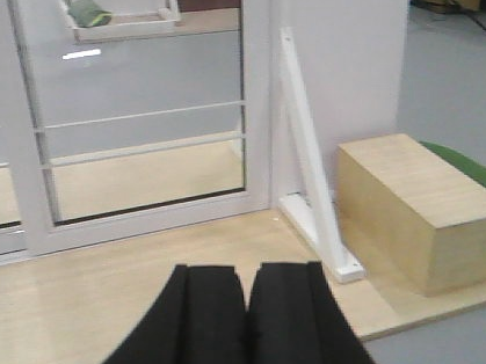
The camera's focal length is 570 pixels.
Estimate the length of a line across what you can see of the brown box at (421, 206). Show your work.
Actual size ≈ 29.9 cm
Opposite edges: (389, 255), (450, 166)
Apparent size = √((450 - 389)² + (255 - 166)²) = 108 px
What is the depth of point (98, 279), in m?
1.484
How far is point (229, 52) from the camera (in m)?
1.547
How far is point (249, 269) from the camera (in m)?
1.511
